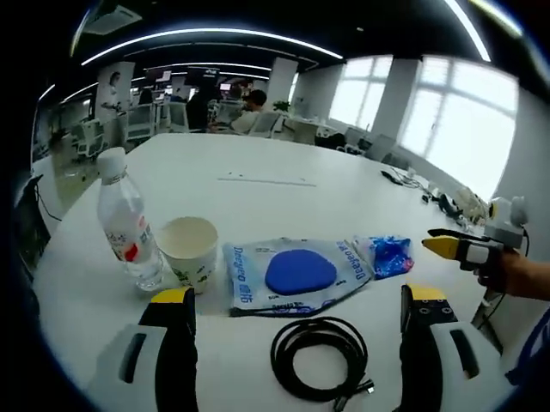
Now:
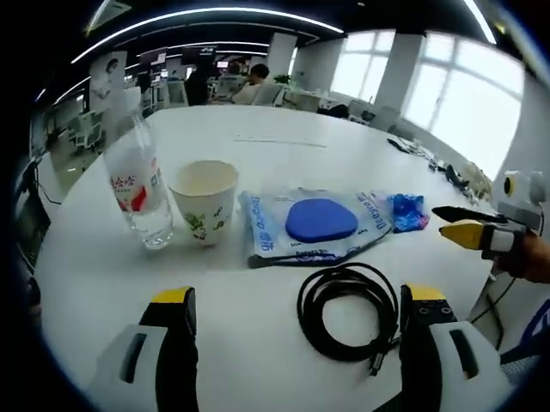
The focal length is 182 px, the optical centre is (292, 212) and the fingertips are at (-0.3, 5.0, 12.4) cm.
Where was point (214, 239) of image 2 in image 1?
[199, 288]
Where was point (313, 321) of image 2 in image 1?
[284, 366]
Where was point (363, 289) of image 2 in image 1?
[335, 340]
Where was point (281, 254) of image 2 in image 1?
[258, 307]
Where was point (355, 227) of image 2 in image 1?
[333, 279]
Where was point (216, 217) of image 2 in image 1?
[199, 273]
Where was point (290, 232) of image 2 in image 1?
[268, 284]
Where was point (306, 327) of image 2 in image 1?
[277, 371]
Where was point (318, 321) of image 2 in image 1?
[289, 366]
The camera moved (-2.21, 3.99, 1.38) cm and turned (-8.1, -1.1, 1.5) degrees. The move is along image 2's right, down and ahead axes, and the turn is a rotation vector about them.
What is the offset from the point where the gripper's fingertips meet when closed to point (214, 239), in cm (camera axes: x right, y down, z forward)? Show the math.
Same point in image 1: (199, 288)
Lens distortion: too large to triangulate
Depth by eye ≈ 19.0 cm
Right of the camera ≈ -8.8 cm
Down from the camera ≈ 3.0 cm
From the fingertips = (right, down, depth) − fingertips = (-8.8, 3.0, 19.0) − (-0.3, 5.0, 12.4) = (-8.5, -2.0, 6.6) cm
Between the fingers? no
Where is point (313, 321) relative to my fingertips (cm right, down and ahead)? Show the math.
Same point in image 1: (284, 366)
Lens distortion: too large to triangulate
Depth by eye ≈ 14.9 cm
Right of the camera ≈ 1.9 cm
Down from the camera ≈ 10.3 cm
From the fingertips = (right, down, depth) − fingertips = (1.9, 10.3, 14.9) − (-0.3, 5.0, 12.4) = (2.2, 5.3, 2.5) cm
Between the fingers? no
